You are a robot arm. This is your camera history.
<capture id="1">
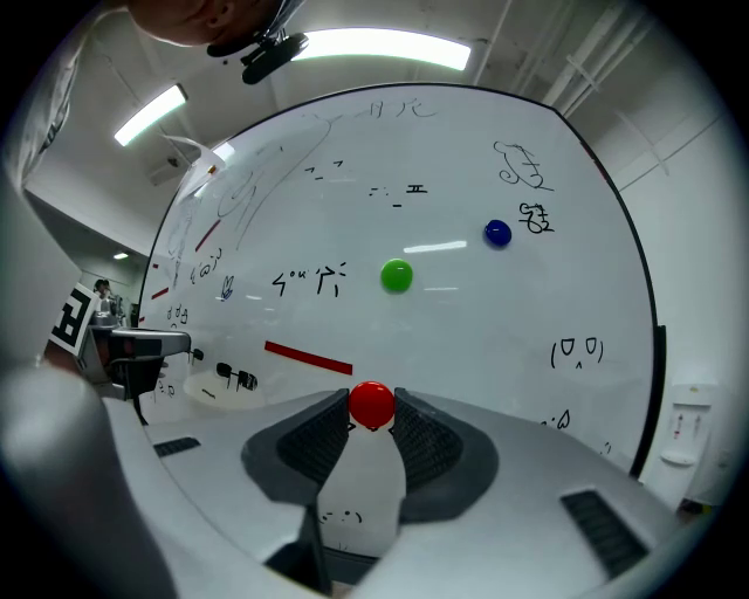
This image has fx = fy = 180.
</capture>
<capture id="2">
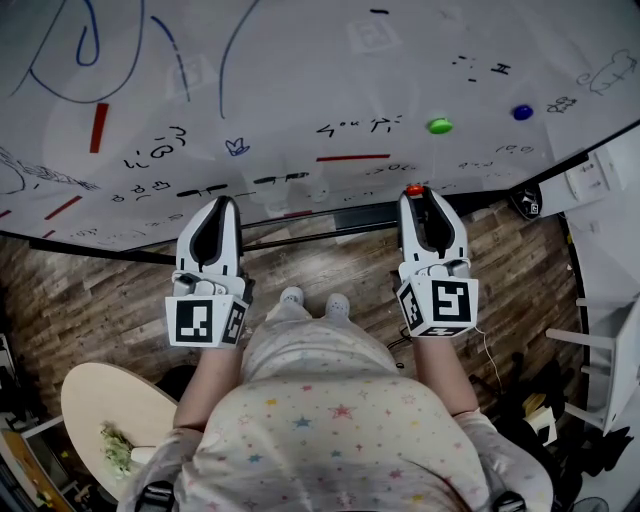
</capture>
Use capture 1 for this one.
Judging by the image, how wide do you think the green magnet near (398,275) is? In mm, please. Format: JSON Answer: {"result_mm": 29}
